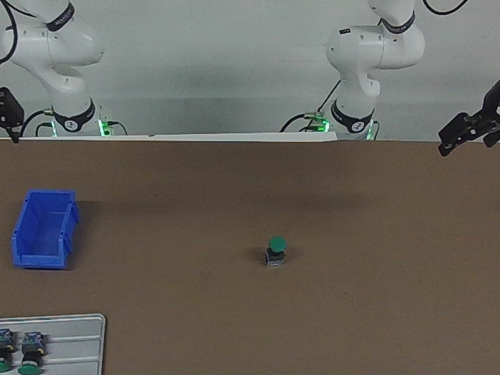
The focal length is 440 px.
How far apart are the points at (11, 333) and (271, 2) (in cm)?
136.5
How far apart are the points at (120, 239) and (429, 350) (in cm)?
71.6
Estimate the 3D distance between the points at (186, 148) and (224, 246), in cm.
33.8
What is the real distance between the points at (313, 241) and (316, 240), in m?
0.009
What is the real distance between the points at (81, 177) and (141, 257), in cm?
30.7
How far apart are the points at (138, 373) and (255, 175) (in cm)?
58.6
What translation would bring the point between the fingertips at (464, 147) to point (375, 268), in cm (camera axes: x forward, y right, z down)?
21.3, -8.1, 24.0
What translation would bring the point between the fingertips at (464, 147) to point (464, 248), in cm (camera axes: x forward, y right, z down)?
25.2, 14.4, 19.6
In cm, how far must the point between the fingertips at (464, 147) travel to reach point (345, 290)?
37.5
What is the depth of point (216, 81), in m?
1.83
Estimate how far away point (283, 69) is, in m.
1.79
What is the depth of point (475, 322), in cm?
93.8
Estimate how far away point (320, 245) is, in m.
1.05
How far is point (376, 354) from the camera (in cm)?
89.1
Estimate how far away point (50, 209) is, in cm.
107.9
